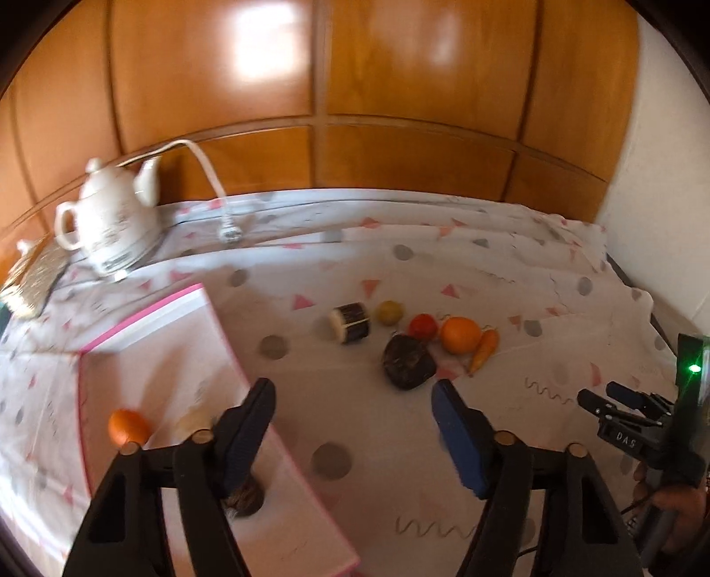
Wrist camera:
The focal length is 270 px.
- Is the carrot's center x pixel coordinate greater than the pale yellowish fruit @ (194, 420)'s?
- yes
- If the arm drove the camera straight at either of the pale yellowish fruit @ (194, 420) or the carrot at the same speed, which would leave more time to stop before impact?
- the carrot
- If this photo were printed mirror-reversed across a two-page spread, which page would the pale yellowish fruit @ (194, 420) be on, left or right?
- right
- To drag the carrot away from the centre of the photo, which way should it be pulled, right or left?
- right
- If you crop this photo from the bottom edge upward, is the pale yellowish fruit @ (194, 420) the last of the two to be cut away, compared with the small yellow-green fruit @ (389, 312)?
- no
